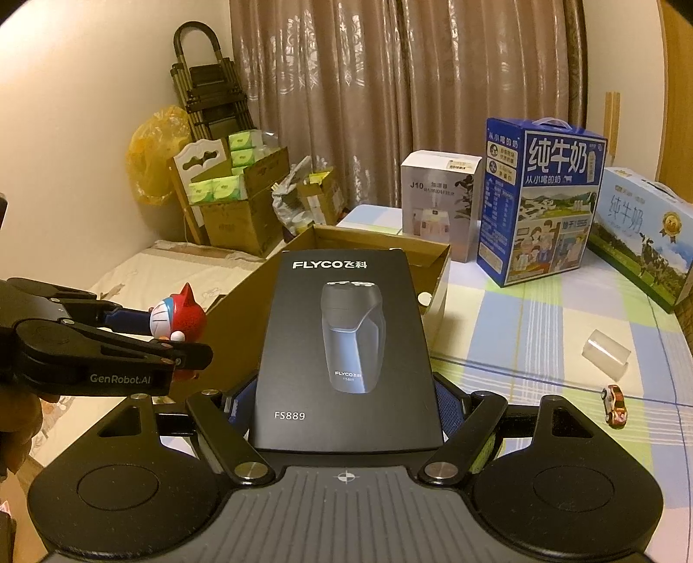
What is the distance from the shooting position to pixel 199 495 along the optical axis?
0.151ft

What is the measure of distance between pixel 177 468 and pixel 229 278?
1.16m

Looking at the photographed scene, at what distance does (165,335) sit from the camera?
201 millimetres

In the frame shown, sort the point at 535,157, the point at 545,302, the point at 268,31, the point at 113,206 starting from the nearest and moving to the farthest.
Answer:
1. the point at 535,157
2. the point at 545,302
3. the point at 113,206
4. the point at 268,31

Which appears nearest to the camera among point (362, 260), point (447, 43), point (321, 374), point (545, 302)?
point (321, 374)

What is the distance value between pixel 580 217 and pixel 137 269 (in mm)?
1649

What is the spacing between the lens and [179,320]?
0.673 feet

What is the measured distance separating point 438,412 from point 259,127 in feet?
6.81

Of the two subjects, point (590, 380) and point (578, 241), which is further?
point (578, 241)

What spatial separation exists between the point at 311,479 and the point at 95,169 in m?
1.69

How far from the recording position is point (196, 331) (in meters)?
0.21

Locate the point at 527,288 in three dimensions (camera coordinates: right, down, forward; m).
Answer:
(0.322, -0.019, 0.515)

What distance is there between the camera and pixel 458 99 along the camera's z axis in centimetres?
122.1

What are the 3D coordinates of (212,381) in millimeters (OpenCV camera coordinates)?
(-156, 95, 342)

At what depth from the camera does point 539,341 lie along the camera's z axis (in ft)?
1.37

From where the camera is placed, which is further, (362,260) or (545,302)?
(545,302)

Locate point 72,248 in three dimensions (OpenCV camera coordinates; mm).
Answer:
(-1284, -235, 1090)

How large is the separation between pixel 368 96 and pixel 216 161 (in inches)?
32.44

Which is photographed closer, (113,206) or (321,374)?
(321,374)

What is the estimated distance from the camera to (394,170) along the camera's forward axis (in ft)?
5.19

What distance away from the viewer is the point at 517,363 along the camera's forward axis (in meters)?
0.39

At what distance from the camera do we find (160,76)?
1197 mm

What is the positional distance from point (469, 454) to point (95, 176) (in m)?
1.71
